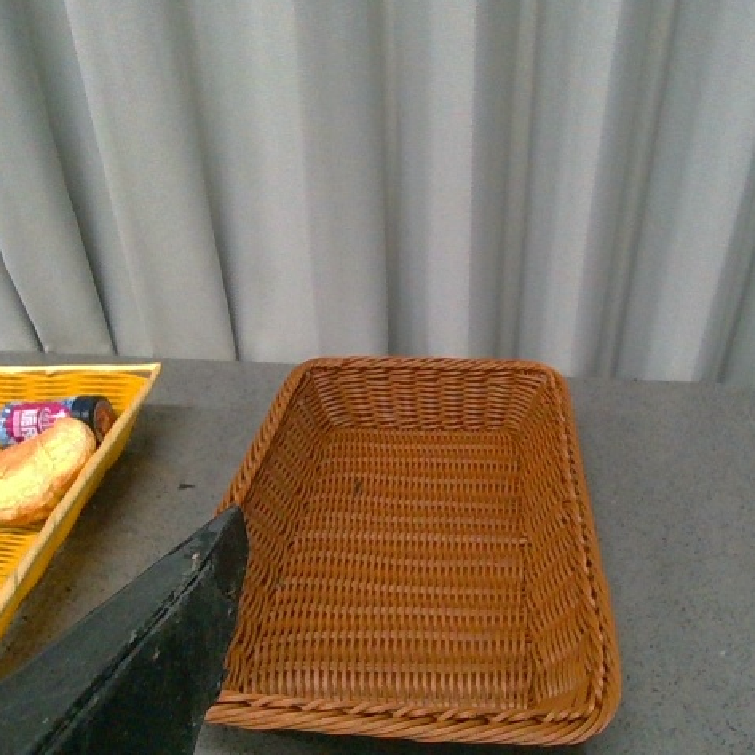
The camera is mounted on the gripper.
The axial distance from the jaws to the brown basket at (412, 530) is 278 mm.
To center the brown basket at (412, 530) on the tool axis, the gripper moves 33 mm left and 265 mm down.
